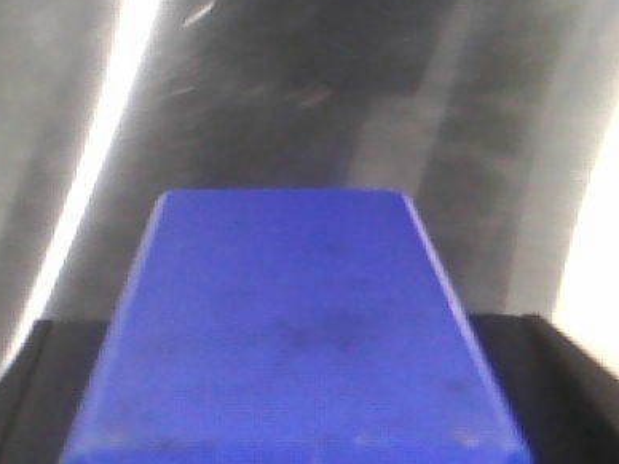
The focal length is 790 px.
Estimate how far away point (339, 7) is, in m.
0.250
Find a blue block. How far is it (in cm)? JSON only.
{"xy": [294, 405], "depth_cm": 7.2}
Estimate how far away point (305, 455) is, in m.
0.066
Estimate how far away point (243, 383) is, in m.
0.075
